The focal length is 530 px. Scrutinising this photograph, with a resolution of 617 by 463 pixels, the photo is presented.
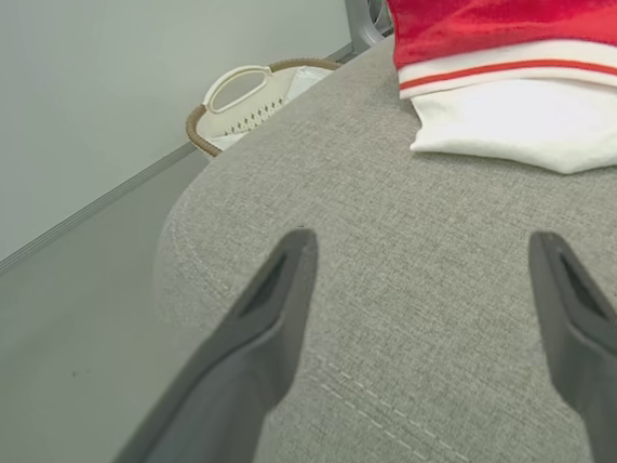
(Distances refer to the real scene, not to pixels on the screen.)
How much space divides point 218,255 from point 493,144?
13.3 centimetres

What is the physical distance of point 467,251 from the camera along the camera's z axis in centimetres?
20.4

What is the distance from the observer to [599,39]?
20.1cm

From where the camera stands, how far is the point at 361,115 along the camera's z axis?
0.915 ft

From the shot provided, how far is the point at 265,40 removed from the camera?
81.5 cm

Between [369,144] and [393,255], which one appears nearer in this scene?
[393,255]

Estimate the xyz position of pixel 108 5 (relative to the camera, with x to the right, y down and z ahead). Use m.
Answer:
(-0.231, -0.265, 0.656)

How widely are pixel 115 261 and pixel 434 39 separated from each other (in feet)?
1.895

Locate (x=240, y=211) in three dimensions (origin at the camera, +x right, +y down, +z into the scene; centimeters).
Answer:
(-3.1, -1.0, 25.9)

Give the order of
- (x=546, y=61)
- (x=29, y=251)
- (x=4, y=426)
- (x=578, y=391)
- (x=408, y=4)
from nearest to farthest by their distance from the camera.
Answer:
(x=578, y=391)
(x=546, y=61)
(x=408, y=4)
(x=4, y=426)
(x=29, y=251)

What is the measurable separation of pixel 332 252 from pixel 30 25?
1.790 feet

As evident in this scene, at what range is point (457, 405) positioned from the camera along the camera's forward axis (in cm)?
17.4

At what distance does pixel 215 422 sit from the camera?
0.070 meters

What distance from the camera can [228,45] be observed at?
2.560ft

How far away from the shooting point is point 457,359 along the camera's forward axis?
182 millimetres

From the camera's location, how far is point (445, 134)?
0.233 m

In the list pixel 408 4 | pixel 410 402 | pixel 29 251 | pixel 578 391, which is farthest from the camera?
pixel 29 251

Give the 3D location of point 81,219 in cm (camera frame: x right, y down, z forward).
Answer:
(-29.2, -1.7, 75.0)

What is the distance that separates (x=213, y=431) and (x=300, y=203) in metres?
0.181

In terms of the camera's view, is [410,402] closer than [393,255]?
Yes

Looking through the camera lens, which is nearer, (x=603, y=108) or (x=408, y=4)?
(x=603, y=108)

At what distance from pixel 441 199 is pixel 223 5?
62.8 centimetres

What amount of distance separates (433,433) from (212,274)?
0.121 metres
